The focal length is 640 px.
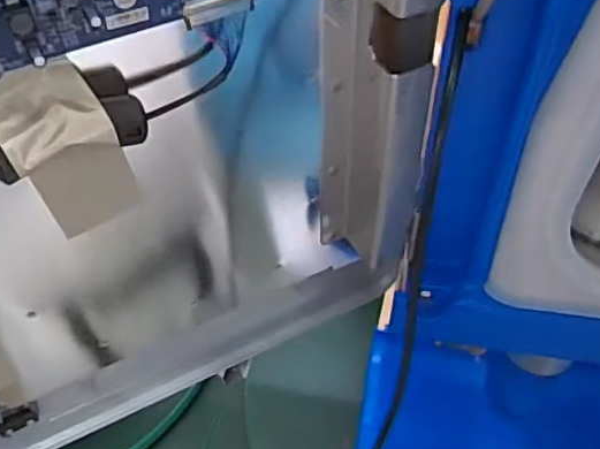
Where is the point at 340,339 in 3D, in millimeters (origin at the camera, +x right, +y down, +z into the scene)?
(63, 181, 994)

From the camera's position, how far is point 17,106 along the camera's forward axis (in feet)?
1.023

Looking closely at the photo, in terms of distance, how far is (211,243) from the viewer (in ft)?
2.714

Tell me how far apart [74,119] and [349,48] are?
0.546ft

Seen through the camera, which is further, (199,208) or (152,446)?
(152,446)

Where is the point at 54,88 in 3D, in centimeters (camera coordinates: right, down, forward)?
(-11.6, -6.3, 31.5)

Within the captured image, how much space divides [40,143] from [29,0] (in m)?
0.062

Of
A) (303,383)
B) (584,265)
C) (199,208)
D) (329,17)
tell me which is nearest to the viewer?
(329,17)

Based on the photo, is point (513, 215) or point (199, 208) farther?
point (199, 208)

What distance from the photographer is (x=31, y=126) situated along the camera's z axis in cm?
30.7

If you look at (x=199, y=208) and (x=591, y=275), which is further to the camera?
(x=199, y=208)

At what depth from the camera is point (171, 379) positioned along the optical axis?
53.4 centimetres

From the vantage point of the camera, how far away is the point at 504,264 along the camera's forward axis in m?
0.461

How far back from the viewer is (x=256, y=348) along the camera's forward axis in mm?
556

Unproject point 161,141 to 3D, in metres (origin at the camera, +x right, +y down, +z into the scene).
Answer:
(-0.160, -0.094, 0.762)

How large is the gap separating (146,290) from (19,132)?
517mm

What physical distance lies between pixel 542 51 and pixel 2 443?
43.7 cm

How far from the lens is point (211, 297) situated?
84.2 cm

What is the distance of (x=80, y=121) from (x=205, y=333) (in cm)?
27.6

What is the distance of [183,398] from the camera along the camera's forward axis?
101.5cm

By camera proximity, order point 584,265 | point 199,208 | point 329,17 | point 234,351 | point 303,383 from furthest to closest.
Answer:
point 303,383
point 199,208
point 234,351
point 584,265
point 329,17

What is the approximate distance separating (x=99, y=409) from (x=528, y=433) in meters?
0.540

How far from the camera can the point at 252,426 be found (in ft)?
3.072
